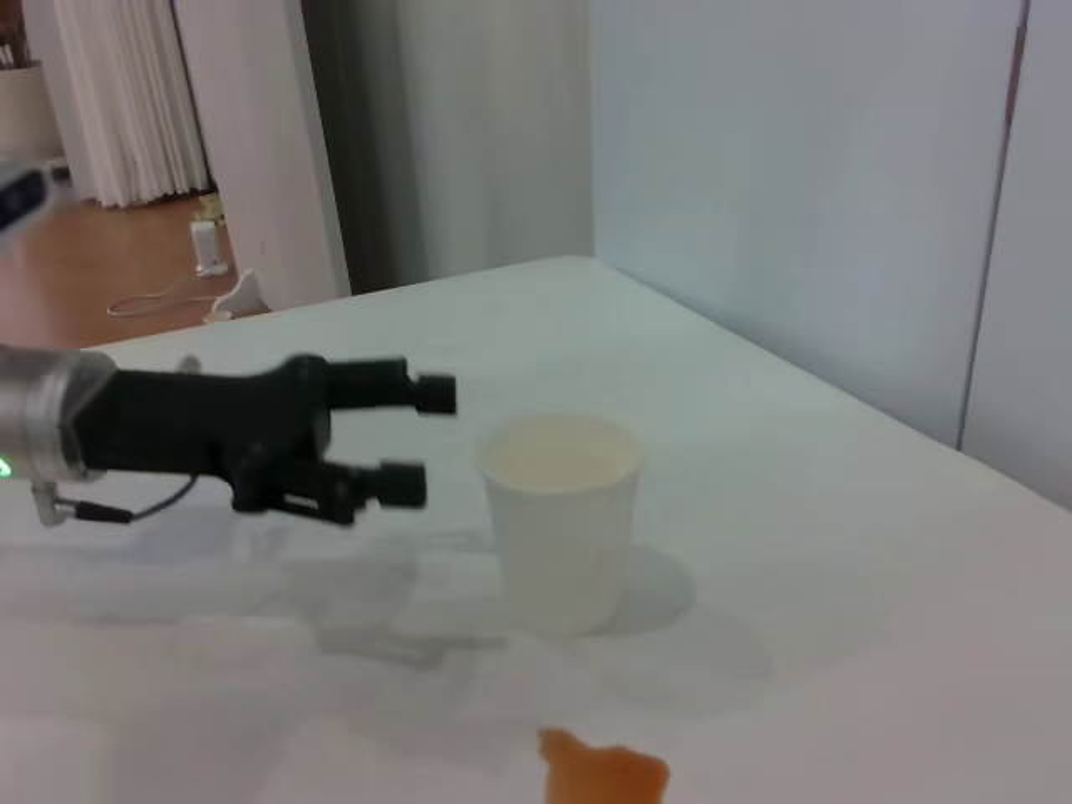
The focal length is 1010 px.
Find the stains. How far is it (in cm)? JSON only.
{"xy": [605, 774], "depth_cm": 38.0}
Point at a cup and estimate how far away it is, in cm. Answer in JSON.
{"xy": [560, 521], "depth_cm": 41.3}
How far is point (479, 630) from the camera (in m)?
0.46
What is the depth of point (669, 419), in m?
0.64
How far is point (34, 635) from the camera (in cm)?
46.5
